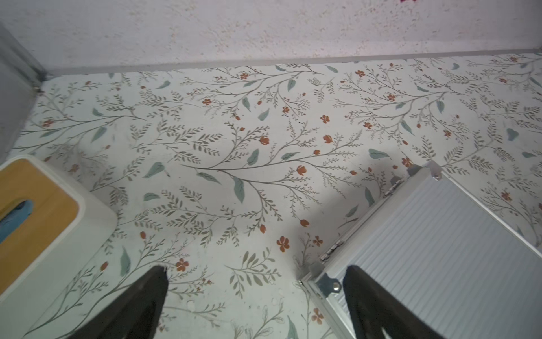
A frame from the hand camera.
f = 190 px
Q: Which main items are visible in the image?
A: A ribbed silver-grey case-like object, a white container with a tan interior, and dark gripper fingers are visible on or above a surface with a floral pattern.
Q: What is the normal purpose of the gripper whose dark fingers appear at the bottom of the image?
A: A gripper is normally used to grasp, hold and move objects.
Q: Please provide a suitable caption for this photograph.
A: A gripper's view of a ribbed silver-grey object and a white container on a floral-patterned surface.
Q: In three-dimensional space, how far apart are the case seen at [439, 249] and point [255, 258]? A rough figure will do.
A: approx 189 mm
